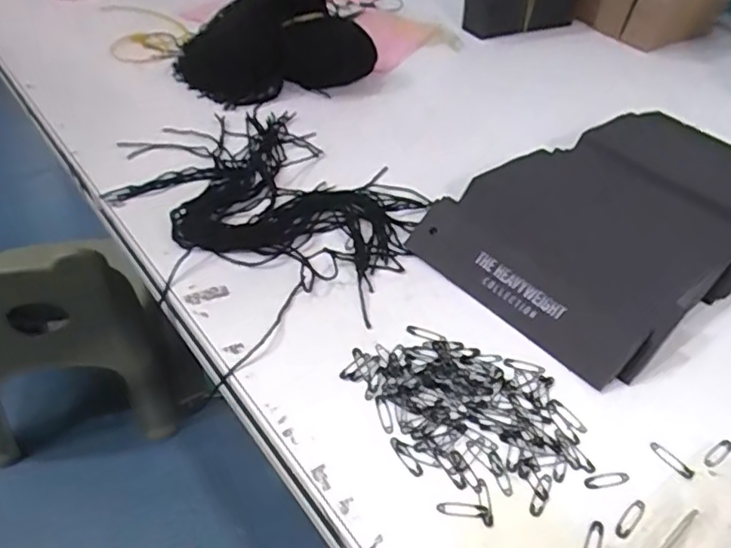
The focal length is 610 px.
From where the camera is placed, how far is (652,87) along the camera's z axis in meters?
0.562

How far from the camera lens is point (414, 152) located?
40.1 centimetres

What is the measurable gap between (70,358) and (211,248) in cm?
72.5

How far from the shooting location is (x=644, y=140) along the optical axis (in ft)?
1.346

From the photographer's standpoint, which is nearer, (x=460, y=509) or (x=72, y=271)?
(x=460, y=509)

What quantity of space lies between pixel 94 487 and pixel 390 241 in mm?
954

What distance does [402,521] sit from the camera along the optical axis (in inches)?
8.54

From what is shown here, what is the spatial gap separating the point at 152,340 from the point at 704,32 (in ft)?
2.735

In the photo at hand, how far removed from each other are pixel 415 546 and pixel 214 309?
144 mm

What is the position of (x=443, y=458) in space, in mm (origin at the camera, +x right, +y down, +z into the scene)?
(31, 73, 236)

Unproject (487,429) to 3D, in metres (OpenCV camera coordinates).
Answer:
(0.051, 0.065, 0.249)

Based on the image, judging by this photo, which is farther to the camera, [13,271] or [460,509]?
[13,271]

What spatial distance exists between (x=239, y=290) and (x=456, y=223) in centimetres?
11.9

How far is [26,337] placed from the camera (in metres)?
0.886

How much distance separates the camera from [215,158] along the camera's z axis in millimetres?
370

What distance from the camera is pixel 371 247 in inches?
12.79

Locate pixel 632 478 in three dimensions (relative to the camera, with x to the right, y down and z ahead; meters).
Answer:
(0.107, 0.082, 0.237)

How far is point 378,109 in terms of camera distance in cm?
42.8

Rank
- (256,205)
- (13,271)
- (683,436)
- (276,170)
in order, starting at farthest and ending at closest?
(13,271)
(276,170)
(256,205)
(683,436)

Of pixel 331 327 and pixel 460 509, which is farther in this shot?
pixel 331 327

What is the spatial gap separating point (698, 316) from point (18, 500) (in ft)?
3.617

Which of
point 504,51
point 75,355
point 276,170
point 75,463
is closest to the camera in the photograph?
point 276,170

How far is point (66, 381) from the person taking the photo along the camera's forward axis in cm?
95.9
